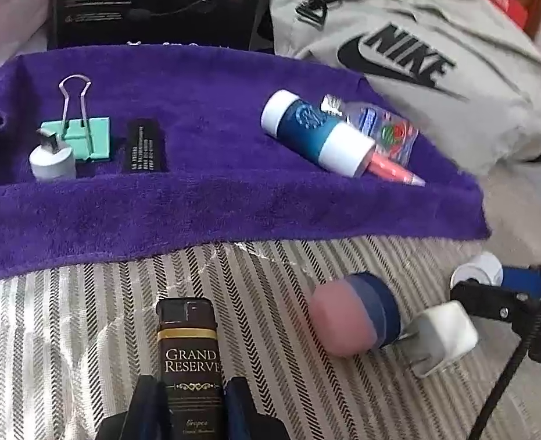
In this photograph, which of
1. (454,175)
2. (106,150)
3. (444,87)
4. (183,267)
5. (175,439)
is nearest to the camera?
(175,439)

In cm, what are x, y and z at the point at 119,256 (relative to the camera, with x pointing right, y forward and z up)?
(-6.6, 14.7, -1.5)

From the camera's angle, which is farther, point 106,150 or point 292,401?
point 106,150

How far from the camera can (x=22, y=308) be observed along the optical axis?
0.386 feet

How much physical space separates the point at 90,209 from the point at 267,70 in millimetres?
252

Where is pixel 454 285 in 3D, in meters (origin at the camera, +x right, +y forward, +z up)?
(0.118, 0.202, -0.034)

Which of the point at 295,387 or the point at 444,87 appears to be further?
the point at 444,87

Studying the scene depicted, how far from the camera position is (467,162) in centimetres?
36.4

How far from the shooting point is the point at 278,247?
0.603 feet

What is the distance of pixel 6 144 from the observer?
0.163 meters

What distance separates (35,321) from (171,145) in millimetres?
138

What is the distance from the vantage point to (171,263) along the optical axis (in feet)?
0.512

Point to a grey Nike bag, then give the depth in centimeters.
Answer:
(418,67), 33.2 centimeters

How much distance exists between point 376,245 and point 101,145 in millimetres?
172

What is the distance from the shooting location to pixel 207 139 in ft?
0.768

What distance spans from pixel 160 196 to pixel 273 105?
0.423ft

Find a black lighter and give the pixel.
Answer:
[191,334]

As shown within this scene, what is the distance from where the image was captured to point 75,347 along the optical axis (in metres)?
0.115

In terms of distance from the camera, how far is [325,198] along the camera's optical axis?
0.179 metres
